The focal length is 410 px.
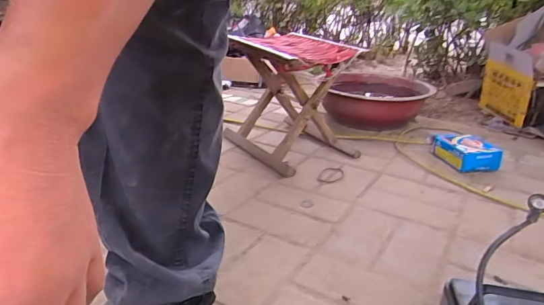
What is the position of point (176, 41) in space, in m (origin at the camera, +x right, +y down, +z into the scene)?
(-0.081, -0.095, 0.354)

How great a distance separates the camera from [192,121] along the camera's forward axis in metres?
0.384

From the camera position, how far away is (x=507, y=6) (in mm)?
1429

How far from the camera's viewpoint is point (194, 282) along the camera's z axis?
1.331ft

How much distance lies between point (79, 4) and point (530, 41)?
131.8cm

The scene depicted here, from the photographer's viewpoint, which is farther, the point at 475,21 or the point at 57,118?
the point at 475,21

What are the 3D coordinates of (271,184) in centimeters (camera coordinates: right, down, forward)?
(-0.1, 7.2, 93.1)

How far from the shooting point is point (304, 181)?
0.949 meters

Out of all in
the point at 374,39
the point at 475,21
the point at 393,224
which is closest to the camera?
the point at 393,224

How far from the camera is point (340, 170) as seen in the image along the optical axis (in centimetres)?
100.2

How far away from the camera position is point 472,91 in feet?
4.719

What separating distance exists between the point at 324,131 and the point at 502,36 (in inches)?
23.60

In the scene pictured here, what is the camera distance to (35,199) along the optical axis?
177 mm

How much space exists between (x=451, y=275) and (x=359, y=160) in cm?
41.2

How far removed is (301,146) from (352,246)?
476 mm

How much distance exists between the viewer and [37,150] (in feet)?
0.590

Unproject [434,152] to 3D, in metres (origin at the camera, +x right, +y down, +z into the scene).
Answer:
(0.423, 0.001, 1.078)

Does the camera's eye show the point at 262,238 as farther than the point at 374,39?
No

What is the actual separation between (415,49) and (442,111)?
39.0 centimetres

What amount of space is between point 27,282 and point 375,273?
57.8 cm

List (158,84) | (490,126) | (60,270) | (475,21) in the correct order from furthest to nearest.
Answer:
(475,21)
(490,126)
(158,84)
(60,270)

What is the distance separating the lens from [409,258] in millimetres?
714
